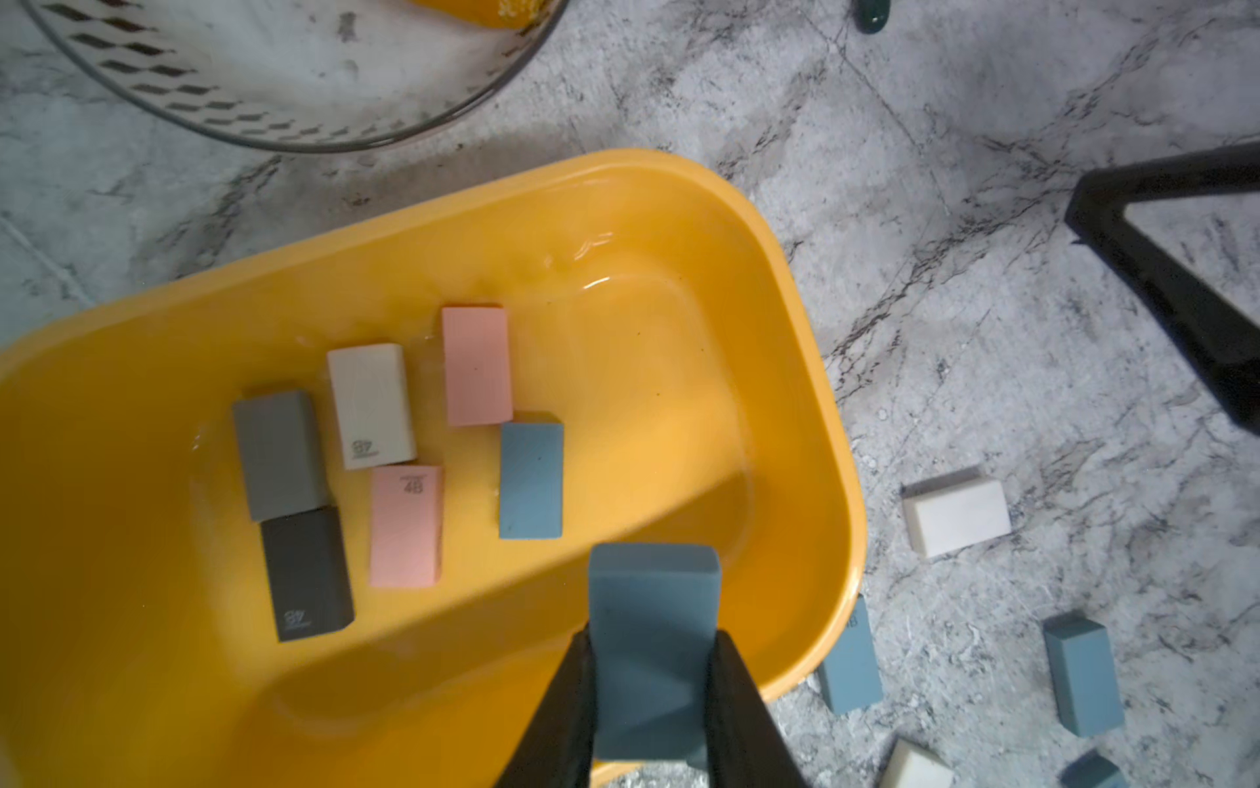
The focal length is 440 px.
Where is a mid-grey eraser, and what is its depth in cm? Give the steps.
Pixel: (279, 453)
Edges: (269, 394), (291, 514)
Span in the image = √((291 − 269)² + (514 − 394)²) = 122 px
Physical span ≈ 4.3 cm
Distance = focal length × physical span / span in the image = 440 × 4.3 / 122 = 15.5 cm
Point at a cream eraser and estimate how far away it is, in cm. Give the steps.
Pixel: (371, 405)
Edges: (336, 411), (408, 401)
Span in the image = √((408 − 336)² + (411 − 401)²) = 73 px
Physical span ≈ 2.6 cm
Distance = focal length × physical span / span in the image = 440 × 2.6 / 73 = 15.7 cm
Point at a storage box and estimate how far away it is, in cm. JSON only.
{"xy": [783, 320], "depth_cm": 13.4}
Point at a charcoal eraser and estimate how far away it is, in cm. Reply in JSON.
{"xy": [307, 576], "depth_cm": 16.6}
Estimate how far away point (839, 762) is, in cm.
19.8
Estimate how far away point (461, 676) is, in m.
0.179
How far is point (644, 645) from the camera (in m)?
0.081
